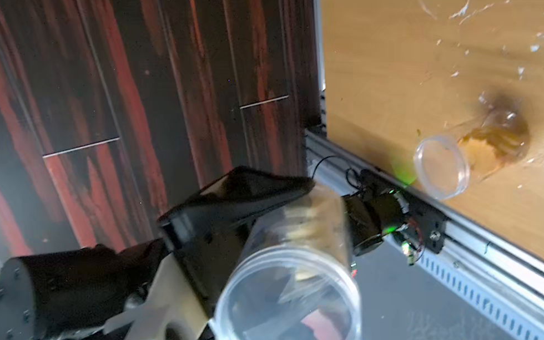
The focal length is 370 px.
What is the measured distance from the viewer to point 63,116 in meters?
0.649

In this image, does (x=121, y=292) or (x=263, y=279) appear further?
(x=121, y=292)

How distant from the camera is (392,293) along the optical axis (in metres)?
0.708

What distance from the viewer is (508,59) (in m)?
0.383

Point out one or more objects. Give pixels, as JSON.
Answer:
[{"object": "clear open jar", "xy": [292, 309]}]

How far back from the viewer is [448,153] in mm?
358

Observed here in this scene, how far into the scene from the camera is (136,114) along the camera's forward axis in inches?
27.26

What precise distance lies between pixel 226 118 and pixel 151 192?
195mm

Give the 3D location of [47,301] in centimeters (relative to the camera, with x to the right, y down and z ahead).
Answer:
(-13.2, 7.4, 24.3)

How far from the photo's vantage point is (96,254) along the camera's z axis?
0.284m

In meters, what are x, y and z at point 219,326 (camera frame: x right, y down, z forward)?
(-0.021, 0.064, 0.165)

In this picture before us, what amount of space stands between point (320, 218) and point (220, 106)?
57.2cm

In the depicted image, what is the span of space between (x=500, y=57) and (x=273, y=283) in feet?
1.250

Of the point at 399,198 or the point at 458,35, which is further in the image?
the point at 399,198

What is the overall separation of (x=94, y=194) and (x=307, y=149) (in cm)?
43.3

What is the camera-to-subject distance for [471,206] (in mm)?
480

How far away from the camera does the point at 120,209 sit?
0.738m

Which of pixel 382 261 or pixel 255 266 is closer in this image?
pixel 255 266
